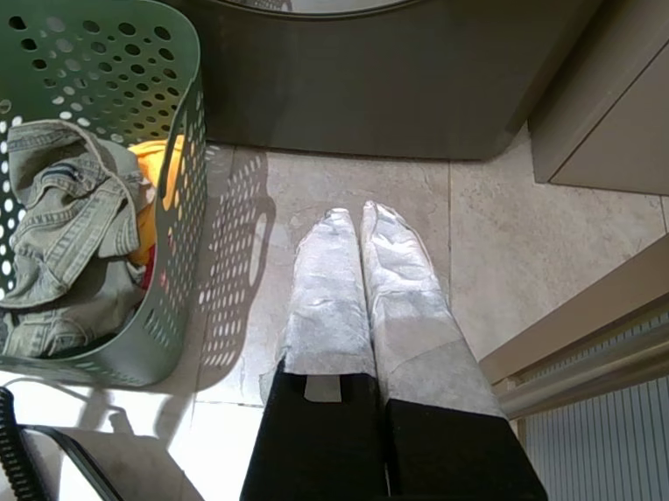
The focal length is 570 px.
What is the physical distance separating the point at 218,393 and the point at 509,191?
1.742 feet

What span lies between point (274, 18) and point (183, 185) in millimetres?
211

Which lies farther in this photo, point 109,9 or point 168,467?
point 168,467

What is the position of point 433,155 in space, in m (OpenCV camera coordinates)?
(0.149, -0.146, 0.858)

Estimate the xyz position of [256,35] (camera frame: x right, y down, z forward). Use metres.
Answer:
(-0.090, -0.243, 0.624)

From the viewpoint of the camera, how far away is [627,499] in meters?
0.425

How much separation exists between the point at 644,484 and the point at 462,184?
549mm

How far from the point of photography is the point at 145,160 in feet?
2.353

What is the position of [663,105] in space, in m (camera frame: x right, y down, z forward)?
(0.399, -0.178, 0.693)

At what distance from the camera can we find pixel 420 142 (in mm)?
827

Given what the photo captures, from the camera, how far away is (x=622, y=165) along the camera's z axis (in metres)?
0.825

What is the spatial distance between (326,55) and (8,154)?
0.403 meters

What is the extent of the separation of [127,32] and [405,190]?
1.488 feet

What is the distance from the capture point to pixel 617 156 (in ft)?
2.627

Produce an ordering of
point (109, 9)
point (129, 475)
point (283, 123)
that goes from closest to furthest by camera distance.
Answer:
point (109, 9) < point (129, 475) < point (283, 123)

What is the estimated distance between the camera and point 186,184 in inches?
22.53

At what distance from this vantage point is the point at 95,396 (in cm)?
70.8

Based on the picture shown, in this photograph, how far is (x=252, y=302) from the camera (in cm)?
77.9

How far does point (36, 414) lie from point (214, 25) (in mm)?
528

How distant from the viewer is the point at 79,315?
2.131ft

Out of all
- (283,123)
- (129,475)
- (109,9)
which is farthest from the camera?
(283,123)

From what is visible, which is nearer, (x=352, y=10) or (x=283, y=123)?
(x=352, y=10)

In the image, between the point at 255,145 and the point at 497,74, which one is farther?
the point at 255,145
